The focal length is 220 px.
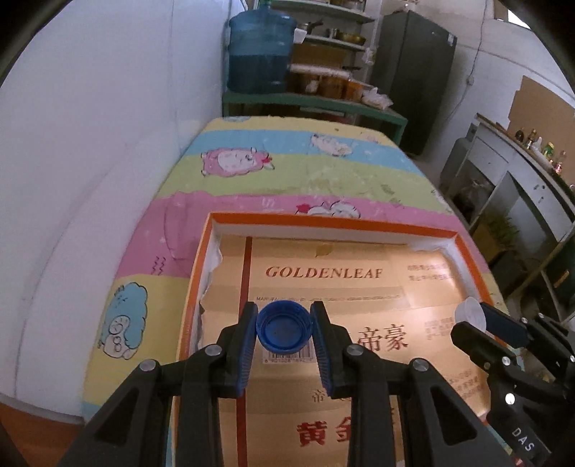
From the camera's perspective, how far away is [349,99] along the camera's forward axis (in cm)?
77.8

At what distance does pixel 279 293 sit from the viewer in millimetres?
180

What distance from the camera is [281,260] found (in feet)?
0.67

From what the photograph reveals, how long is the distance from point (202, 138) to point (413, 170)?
17.96 inches

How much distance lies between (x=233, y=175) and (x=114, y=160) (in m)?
0.17

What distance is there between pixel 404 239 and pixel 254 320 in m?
0.20

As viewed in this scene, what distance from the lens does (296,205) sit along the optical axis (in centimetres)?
26.2

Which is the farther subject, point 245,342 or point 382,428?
point 245,342

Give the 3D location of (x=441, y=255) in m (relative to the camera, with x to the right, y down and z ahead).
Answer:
(0.199, 0.006, 0.229)

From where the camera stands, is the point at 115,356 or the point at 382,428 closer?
the point at 382,428

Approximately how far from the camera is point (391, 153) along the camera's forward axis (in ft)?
1.43

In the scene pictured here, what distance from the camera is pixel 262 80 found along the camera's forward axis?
2.204 ft

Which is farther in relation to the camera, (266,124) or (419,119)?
(419,119)

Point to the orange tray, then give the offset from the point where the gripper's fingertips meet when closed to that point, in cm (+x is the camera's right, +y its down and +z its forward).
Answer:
(470, 262), offset (22.6, -2.1, 6.6)

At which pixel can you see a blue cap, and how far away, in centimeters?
(284, 329), 11.4 centimeters

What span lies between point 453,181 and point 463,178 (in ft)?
0.28

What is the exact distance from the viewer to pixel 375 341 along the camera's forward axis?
155 mm

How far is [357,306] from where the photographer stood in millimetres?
175

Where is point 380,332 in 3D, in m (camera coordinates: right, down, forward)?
(0.079, 0.067, 0.161)
